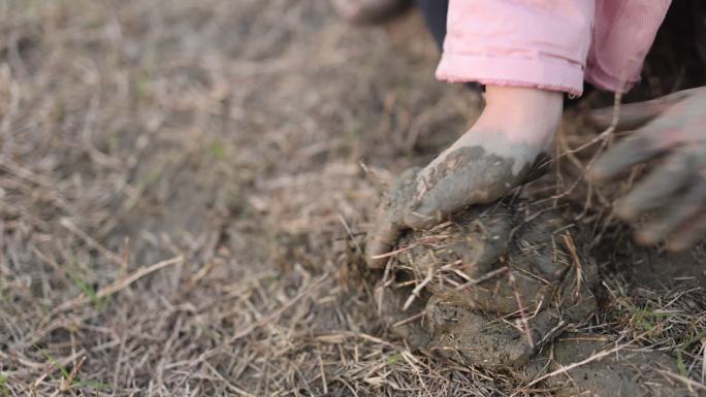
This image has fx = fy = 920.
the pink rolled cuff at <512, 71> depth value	0.54 m
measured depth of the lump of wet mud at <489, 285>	0.55 m
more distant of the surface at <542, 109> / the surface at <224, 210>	the surface at <224, 210>
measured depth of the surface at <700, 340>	0.54 m
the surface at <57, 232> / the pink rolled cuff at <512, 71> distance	0.37 m
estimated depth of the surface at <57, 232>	0.70 m
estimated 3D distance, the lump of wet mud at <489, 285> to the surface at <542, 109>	0.11 m
